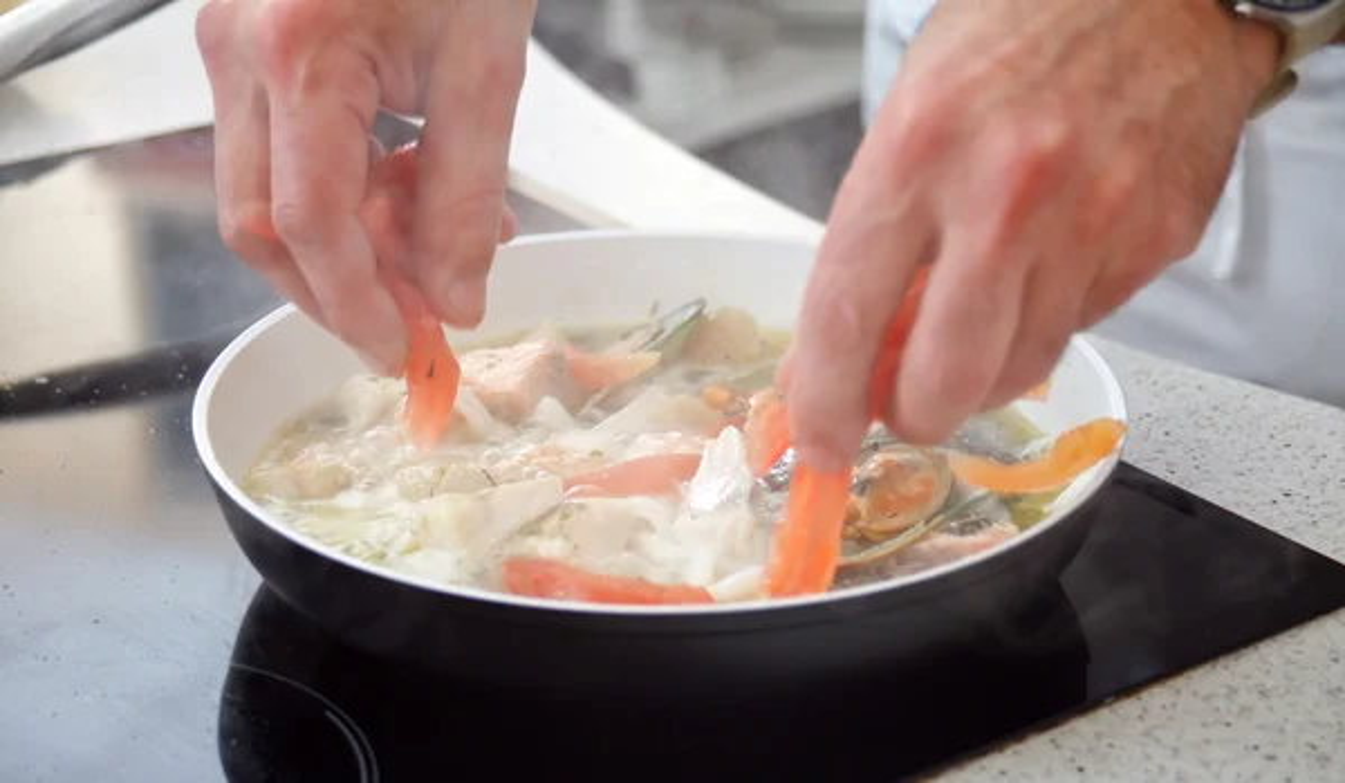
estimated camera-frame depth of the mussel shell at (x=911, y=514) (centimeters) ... 65.4
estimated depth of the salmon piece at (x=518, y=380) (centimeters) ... 73.1
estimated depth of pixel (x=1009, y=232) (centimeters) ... 54.0
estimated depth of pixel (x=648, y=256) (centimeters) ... 80.7
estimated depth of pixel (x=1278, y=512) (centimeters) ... 71.3
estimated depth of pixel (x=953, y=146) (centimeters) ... 54.5
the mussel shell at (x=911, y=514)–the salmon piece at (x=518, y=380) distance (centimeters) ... 14.4
